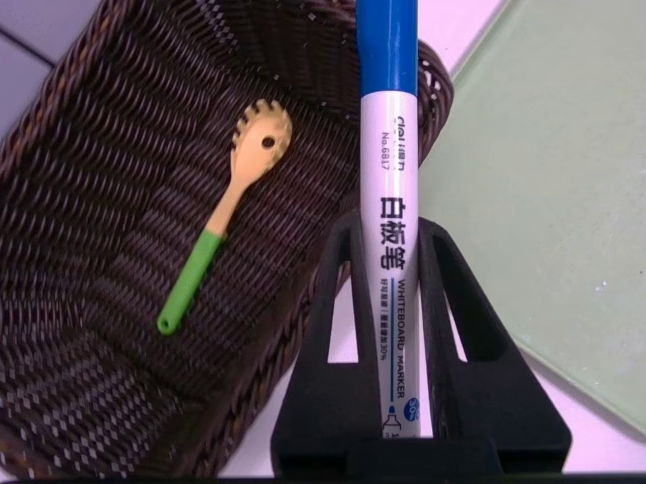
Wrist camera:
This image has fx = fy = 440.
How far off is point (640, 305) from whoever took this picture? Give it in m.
0.267
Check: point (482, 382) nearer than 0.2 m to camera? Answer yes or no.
Yes
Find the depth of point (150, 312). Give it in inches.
12.7
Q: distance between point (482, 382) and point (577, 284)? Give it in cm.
22.4
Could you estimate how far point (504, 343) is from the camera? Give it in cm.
10.7
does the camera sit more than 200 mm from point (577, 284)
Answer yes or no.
Yes
